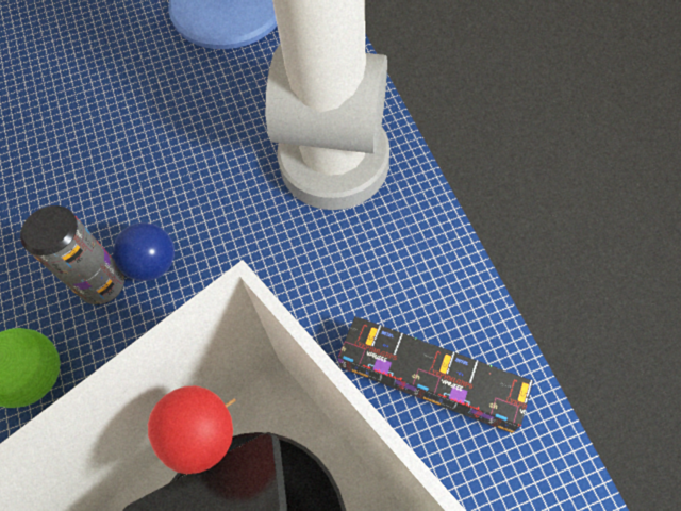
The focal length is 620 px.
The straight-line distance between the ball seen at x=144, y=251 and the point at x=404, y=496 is 0.355 metres.
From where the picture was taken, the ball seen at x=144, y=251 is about 0.646 metres away.
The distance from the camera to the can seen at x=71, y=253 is 0.585 metres.
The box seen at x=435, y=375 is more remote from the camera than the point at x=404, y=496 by 0.080 metres.
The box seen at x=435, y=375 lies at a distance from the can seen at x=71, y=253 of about 0.365 metres.
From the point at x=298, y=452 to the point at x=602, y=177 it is 1.554 metres.
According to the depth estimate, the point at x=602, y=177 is 1.763 metres from the camera.
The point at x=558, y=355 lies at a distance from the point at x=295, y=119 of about 1.168 metres.
